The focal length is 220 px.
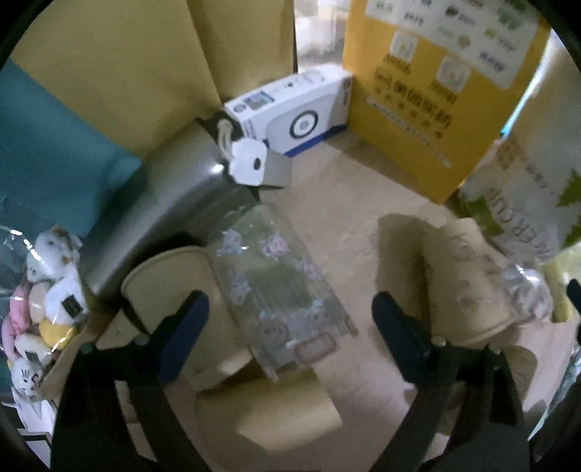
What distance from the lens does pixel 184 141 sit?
132 millimetres

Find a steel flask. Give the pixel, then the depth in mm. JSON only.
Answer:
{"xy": [174, 203], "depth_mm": 129}

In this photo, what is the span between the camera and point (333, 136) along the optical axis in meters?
0.227

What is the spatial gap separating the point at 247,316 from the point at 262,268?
2.9cm

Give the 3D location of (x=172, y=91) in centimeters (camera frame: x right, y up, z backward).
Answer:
(-8.0, 9.9, -11.2)

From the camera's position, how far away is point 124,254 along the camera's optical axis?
0.124 meters

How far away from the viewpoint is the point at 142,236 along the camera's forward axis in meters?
0.125

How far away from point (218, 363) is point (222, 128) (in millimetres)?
141

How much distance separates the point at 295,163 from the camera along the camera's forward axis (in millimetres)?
217

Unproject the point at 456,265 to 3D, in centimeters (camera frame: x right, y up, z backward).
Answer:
(11.3, -1.9, -12.0)

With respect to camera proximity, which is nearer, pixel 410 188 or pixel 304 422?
pixel 304 422

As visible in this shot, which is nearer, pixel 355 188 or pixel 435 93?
pixel 435 93

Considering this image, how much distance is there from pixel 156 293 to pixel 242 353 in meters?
0.065

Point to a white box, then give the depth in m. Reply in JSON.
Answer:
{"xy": [290, 105], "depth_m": 0.158}

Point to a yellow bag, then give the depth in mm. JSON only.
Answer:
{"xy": [429, 90], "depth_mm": 111}

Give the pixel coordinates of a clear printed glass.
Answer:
[275, 294]

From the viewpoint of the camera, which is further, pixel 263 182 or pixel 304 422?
pixel 263 182

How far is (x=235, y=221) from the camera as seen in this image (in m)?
0.137

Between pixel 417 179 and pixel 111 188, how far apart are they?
0.887 ft

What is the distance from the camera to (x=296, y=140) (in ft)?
0.656

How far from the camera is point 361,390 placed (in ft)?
0.460
